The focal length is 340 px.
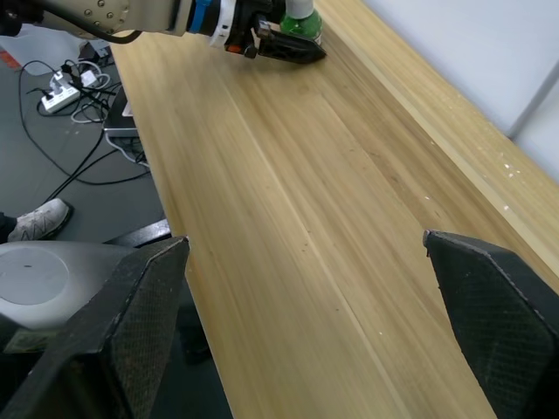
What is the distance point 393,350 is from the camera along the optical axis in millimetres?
217

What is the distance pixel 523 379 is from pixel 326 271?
0.184m

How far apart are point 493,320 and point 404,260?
0.588ft

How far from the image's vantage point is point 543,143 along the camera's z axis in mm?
282

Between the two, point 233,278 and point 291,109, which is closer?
point 233,278

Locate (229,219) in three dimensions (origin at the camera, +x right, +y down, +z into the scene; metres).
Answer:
(-0.042, 0.007, 0.277)

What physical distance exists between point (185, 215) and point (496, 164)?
0.261 meters

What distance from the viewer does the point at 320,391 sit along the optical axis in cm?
21.1

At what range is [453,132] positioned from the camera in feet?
0.964

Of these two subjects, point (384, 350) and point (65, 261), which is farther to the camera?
point (65, 261)

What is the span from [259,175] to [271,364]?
0.150 metres

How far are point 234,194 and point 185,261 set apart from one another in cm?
19.2

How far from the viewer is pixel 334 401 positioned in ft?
0.680

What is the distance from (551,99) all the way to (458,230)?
12.8 cm

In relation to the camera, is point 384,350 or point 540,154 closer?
point 384,350

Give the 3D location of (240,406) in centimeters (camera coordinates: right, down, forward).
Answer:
(-2.5, 12.3, 21.3)

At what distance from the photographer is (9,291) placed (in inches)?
10.64

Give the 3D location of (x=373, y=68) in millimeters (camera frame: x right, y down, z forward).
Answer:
(94, -146, 342)

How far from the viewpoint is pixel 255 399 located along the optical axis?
0.214 m

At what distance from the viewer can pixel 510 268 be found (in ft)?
0.231

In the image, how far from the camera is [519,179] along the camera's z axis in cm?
26.8

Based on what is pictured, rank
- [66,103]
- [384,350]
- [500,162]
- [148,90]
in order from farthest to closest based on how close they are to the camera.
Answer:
[66,103] → [148,90] → [500,162] → [384,350]

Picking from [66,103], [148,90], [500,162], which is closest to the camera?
[500,162]
